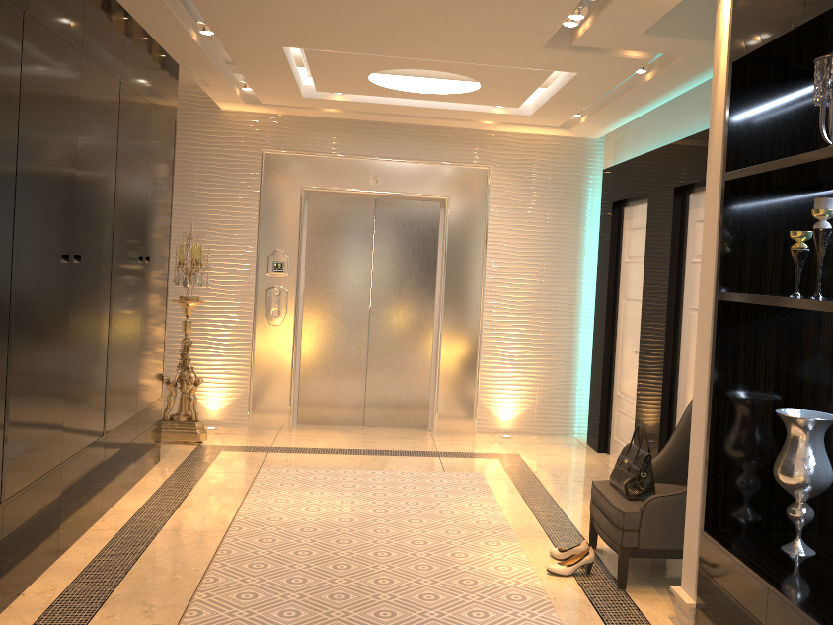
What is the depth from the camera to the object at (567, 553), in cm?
439.5
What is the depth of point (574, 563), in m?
4.160
